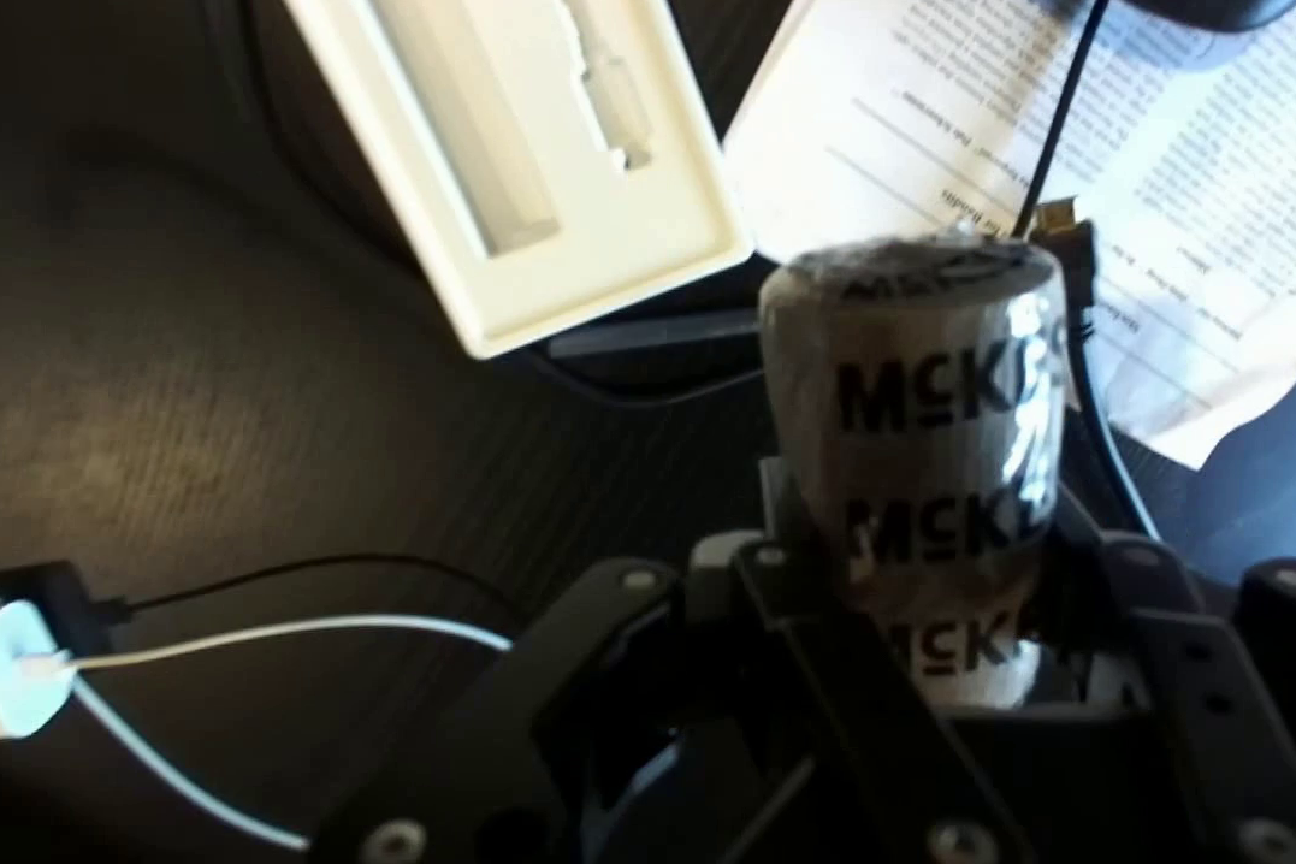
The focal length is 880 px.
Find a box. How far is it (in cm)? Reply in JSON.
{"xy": [641, 234], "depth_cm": 25.6}
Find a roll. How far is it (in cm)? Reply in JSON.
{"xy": [924, 462], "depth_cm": 12.5}
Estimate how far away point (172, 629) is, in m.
0.31
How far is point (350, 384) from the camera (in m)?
0.28
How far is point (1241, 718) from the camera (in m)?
0.09
